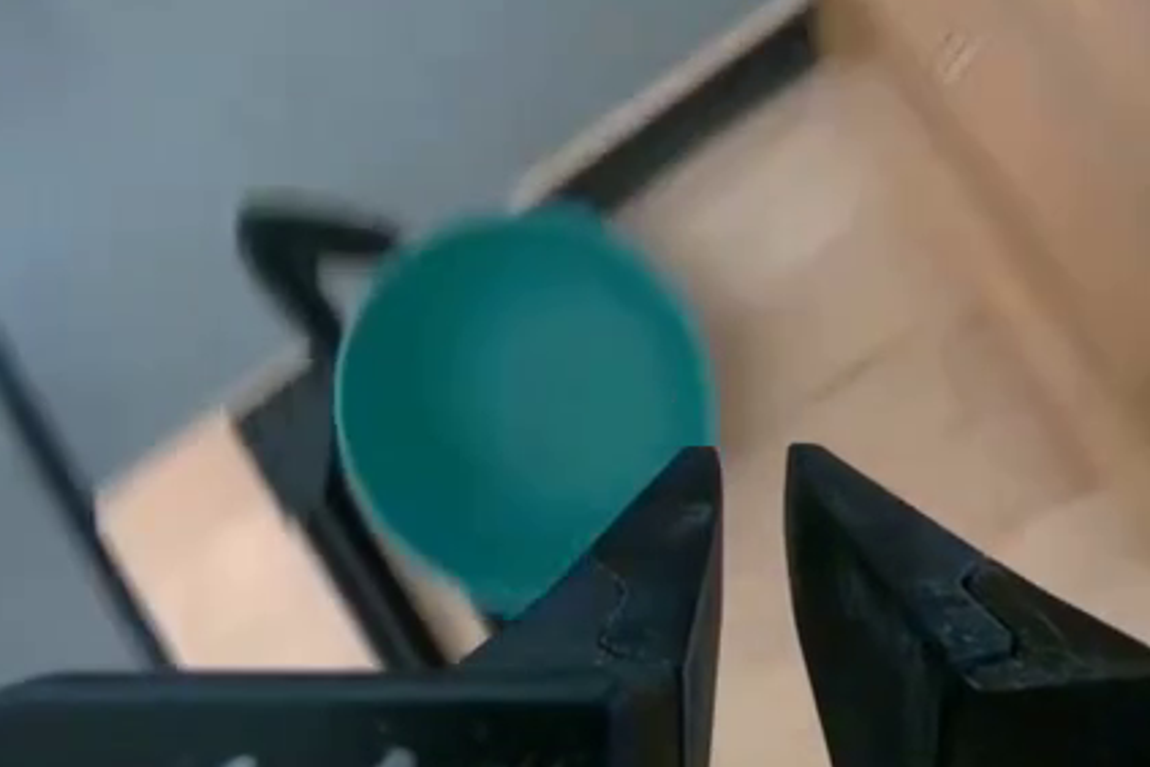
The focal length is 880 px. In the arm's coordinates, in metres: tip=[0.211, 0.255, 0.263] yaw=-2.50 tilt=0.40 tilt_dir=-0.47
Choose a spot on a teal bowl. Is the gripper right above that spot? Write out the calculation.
Teal bowl: pixel (520, 403)
Going straight down, the gripper lands at: (828, 385)
Gap right in the image ≈ -0.133 m
Gap up in the image ≈ -0.009 m
Image right, in the arm's axes = (cos(yaw), sin(yaw)) = (cos(-2.50), sin(-2.50)) = (-0.801, -0.598)
Image up, in the arm's axes = (-sin(yaw), cos(yaw)) = (0.598, -0.801)
Move = gap right × image right + gap up × image up = -0.133 × (-0.801, -0.598) + (-0.009) × (0.598, -0.801) = (0.101, 0.087) m
New position = tip + move = (0.211, 0.255) + (0.101, 0.087) = (0.312, 0.342) m
Length of the move = √(0.101² + 0.087²) = 0.133 m
Lined up (within 0.02 m)? 0.133 ≥ 0.02, so no
